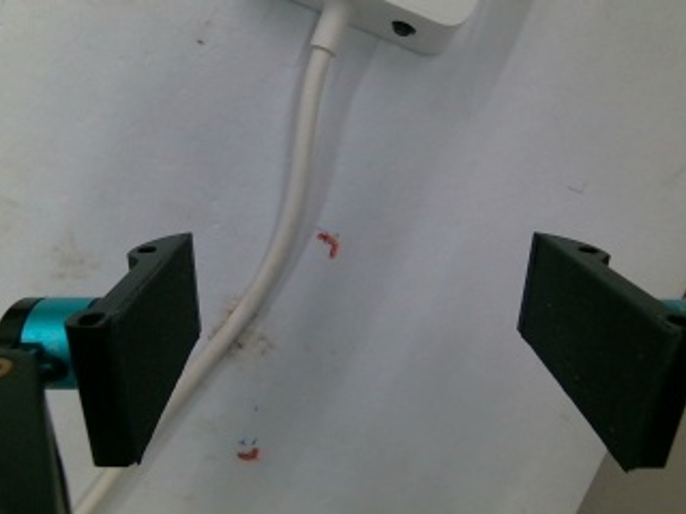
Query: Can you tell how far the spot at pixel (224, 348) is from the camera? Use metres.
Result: The camera is 0.187 m from the spot at pixel (224, 348).
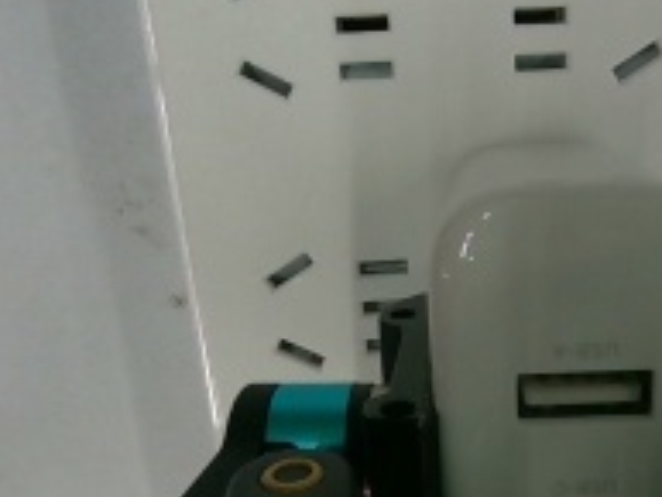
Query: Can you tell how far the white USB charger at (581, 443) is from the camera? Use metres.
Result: The camera is 0.072 m from the white USB charger at (581, 443).
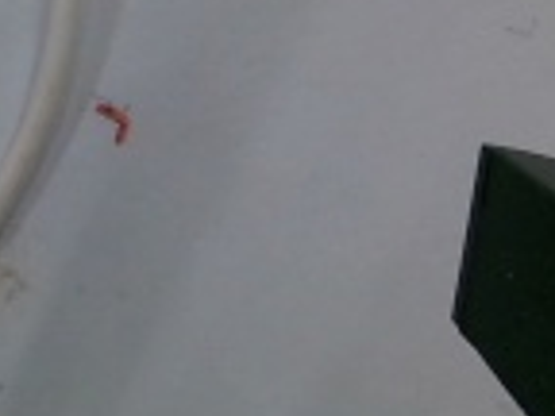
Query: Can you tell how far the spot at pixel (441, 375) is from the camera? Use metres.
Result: The camera is 0.231 m from the spot at pixel (441, 375).
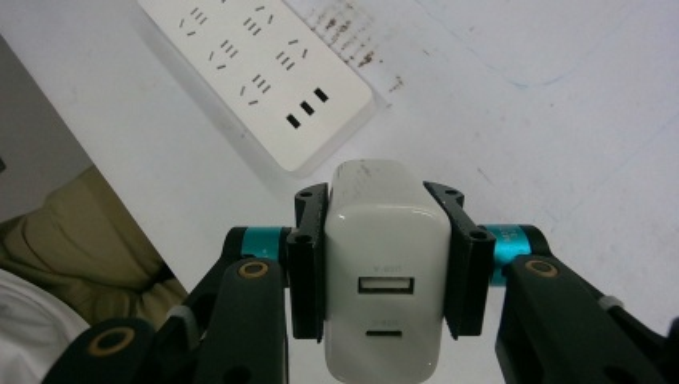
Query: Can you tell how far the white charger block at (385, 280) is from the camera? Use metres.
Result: The camera is 0.080 m from the white charger block at (385, 280).
